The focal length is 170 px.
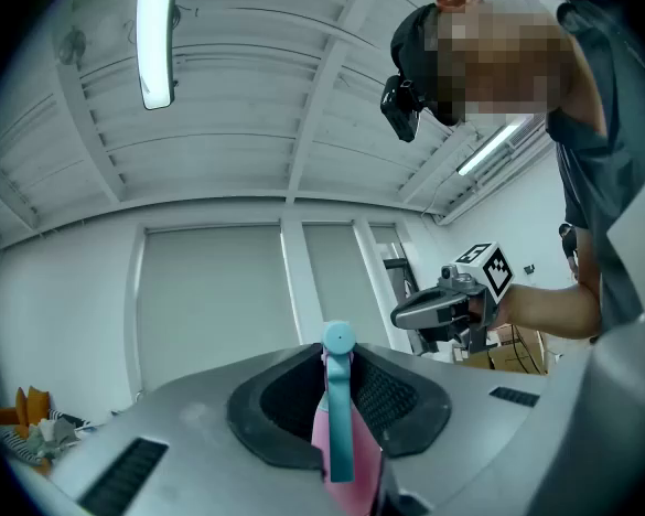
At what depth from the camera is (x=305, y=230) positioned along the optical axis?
184.9cm

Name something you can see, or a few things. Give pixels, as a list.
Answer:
- spray bottle (348, 458)

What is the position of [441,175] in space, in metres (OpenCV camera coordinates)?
(1.626, -1.155, 1.865)

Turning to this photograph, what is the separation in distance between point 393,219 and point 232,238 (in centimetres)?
210.0

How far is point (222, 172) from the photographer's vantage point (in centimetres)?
135.7

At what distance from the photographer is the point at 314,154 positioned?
144.7 centimetres

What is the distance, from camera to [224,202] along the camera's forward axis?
4.911 feet

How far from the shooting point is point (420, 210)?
2323 millimetres

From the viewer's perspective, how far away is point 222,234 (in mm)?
1546

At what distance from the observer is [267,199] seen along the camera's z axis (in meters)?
1.669

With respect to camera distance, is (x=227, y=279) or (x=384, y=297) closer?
(x=227, y=279)

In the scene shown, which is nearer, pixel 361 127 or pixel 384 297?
pixel 361 127

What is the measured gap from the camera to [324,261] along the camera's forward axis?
1.771 m

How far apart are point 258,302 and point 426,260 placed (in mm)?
2168

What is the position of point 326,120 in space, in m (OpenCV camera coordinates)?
(0.026, -1.148, 1.172)

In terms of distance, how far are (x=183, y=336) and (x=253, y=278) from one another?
0.805 m

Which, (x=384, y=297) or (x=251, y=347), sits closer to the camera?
(x=251, y=347)

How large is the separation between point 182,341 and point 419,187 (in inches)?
117.63
